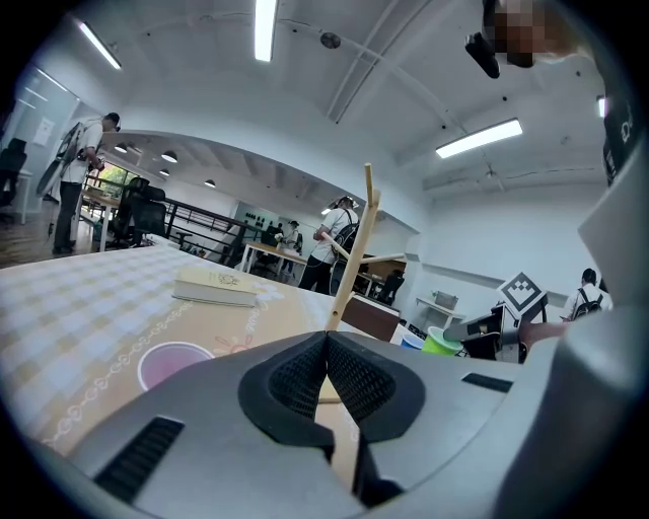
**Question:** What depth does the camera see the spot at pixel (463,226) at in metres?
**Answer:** Maybe 2.67 meters.

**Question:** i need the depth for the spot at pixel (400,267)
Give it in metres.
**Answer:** The camera is 4.12 meters from the spot at pixel (400,267).

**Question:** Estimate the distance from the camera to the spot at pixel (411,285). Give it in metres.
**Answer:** The camera is 3.62 meters from the spot at pixel (411,285).

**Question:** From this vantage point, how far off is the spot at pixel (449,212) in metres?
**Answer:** The depth is 3.06 meters.

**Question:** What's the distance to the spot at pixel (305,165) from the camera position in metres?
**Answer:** It's about 2.59 meters away.

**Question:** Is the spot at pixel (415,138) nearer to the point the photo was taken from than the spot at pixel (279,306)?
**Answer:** no

